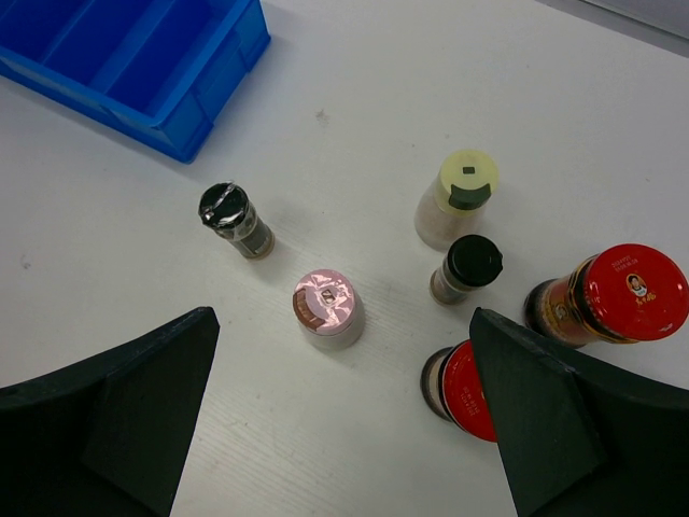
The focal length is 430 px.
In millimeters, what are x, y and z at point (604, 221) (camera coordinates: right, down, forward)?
(268, -36, 427)

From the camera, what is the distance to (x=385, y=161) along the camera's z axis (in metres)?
0.456

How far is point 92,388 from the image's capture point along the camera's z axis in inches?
3.06

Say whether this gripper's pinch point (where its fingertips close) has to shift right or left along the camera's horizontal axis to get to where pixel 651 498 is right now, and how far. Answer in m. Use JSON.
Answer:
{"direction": "right", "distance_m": 0.047}

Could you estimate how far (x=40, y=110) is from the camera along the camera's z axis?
0.495 meters

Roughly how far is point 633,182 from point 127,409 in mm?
505

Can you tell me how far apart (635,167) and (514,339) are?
0.440 metres

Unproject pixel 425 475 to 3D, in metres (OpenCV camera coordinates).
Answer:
(0.075, 0.193, 0.373)

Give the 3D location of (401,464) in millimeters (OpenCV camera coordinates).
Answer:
(54, 185, 376)

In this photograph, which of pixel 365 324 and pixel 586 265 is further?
pixel 365 324

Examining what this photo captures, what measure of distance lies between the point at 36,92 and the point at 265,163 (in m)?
0.301

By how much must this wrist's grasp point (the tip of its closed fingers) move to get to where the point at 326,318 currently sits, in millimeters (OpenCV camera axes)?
(-10, 24, 160)

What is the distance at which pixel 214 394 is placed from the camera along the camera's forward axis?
0.399m

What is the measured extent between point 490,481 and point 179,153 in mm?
437

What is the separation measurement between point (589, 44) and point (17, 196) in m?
0.670

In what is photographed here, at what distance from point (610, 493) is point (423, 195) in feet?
1.148

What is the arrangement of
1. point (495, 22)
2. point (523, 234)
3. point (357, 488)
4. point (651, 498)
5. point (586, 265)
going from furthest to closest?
1. point (495, 22)
2. point (523, 234)
3. point (357, 488)
4. point (586, 265)
5. point (651, 498)

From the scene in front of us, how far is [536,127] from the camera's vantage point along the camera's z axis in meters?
0.458

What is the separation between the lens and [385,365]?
0.399m

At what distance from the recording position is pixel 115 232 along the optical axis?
449 mm

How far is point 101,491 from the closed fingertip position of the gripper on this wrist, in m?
0.086

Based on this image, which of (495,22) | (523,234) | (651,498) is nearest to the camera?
(651,498)

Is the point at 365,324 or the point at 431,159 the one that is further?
the point at 431,159

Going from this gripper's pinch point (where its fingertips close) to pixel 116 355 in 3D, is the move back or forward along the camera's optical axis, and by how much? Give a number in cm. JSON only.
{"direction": "back", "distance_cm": 5.2}

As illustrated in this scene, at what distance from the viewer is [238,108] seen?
0.482m

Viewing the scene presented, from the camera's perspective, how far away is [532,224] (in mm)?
429

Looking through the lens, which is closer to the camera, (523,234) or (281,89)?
(523,234)
